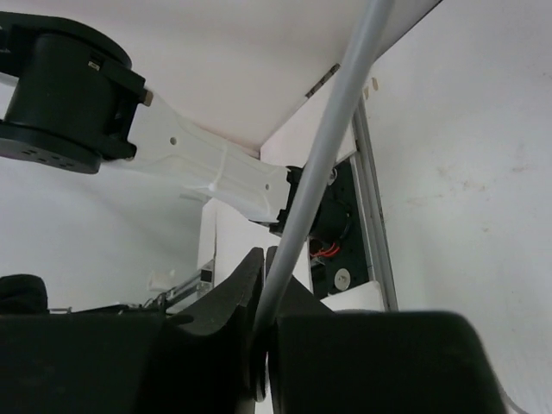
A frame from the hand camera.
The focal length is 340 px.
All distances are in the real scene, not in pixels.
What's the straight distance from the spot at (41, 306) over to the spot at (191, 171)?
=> About 693 mm.
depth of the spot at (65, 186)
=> Roughly 1024 mm from the viewpoint.
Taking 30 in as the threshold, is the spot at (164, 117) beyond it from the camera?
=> No.
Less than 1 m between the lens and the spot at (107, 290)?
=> No.
